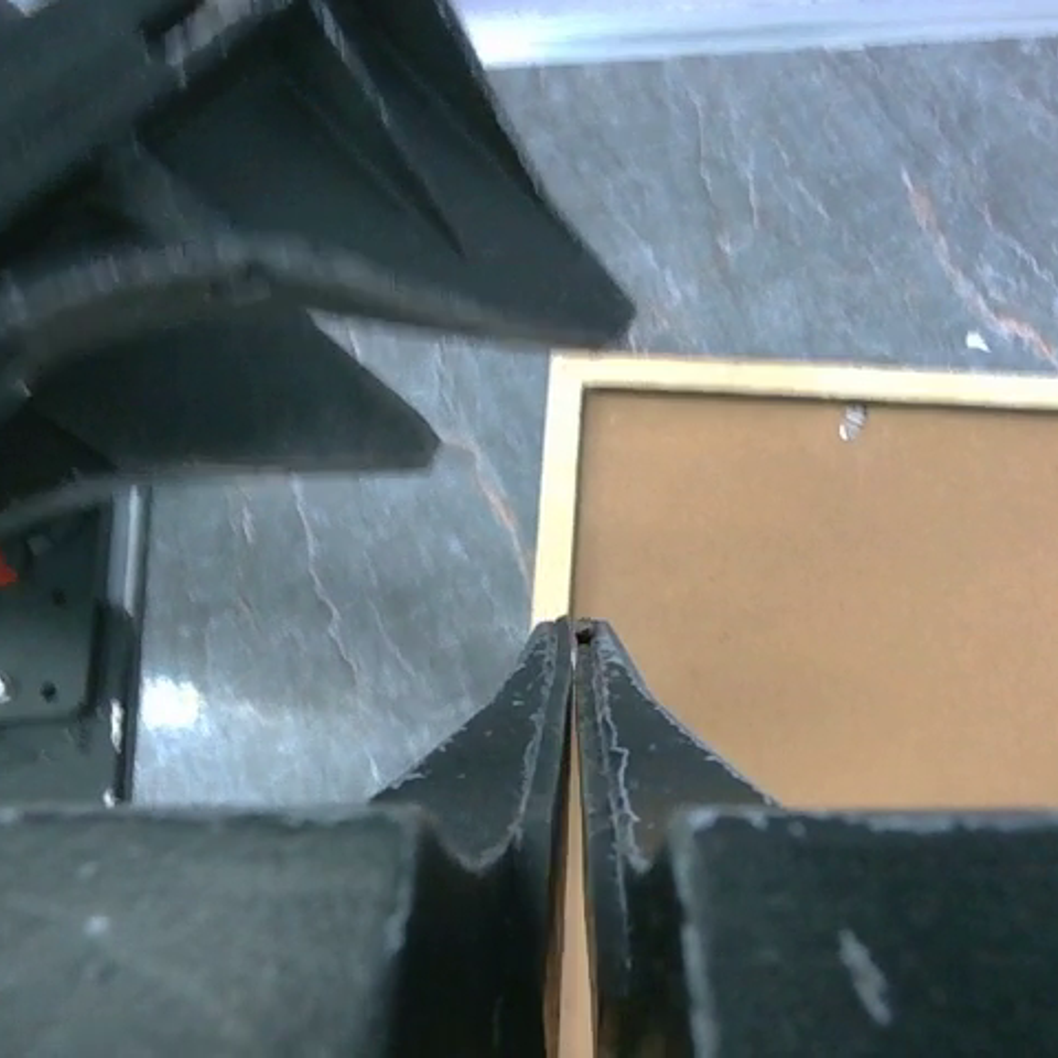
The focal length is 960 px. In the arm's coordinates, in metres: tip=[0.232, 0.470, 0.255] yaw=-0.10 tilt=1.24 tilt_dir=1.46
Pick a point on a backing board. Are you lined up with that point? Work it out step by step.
Backing board: at (968, 589)
Going straight down, the gripper lands at: (557, 784)
Error right in the image ~ 0.176 m
Error up in the image ~ 0.081 m
Image right, in the arm's axes = (cos(yaw), sin(yaw)) = (cos(-0.10), sin(-0.10)) = (0.995, -0.100)
Image up, in the arm's axes = (-sin(yaw), cos(yaw)) = (0.100, 0.995)
Move = error right * image right + error up * image up = 0.176 * (0.995, -0.100) + 0.081 * (0.100, 0.995) = (0.183, 0.063) m
Target = tip + move = (0.232, 0.470) + (0.183, 0.063) = (0.415, 0.533) m
Distance to move = sqrt(0.183**2 + 0.063**2) = 0.194 m
Lined up (within 0.02 m)? 0.194 >= 0.02, so no
